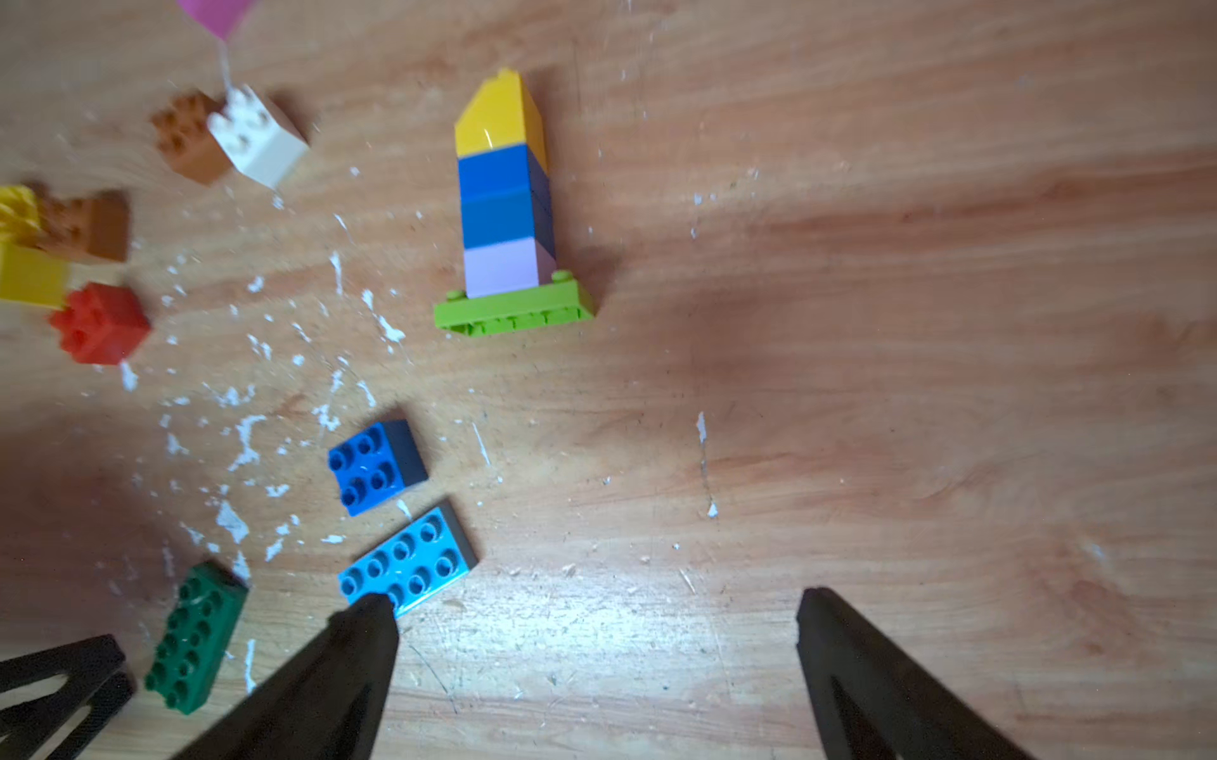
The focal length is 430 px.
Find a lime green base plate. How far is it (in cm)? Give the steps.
Pixel: (514, 310)
Edge pixels: (435, 323), (587, 292)
Span in pixels = √((587 - 435)² + (323 - 292)²) = 155 px
Physical span ≈ 6.6 cm
Distance = focal length · physical span / span in pixels = 430 · 6.6 / 155 = 18.3 cm
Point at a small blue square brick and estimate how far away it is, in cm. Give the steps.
Pixel: (376, 468)
Edge pixels: (359, 432), (392, 497)
Span in pixels = √((392 - 359)² + (497 - 432)²) = 73 px
Physical span ≈ 3.2 cm
Distance = focal length · physical span / span in pixels = 430 · 3.2 / 73 = 18.8 cm
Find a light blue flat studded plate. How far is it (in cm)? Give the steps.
Pixel: (407, 565)
Edge pixels: (389, 539), (430, 597)
Span in pixels = √((430 - 389)² + (597 - 539)²) = 71 px
Physical span ≈ 3.1 cm
Distance = focal length · physical span / span in pixels = 430 · 3.1 / 71 = 18.8 cm
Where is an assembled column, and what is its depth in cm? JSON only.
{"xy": [504, 197], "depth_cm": 18.0}
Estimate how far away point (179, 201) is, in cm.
25.2
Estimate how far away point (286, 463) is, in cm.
22.8
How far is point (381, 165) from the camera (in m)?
0.228
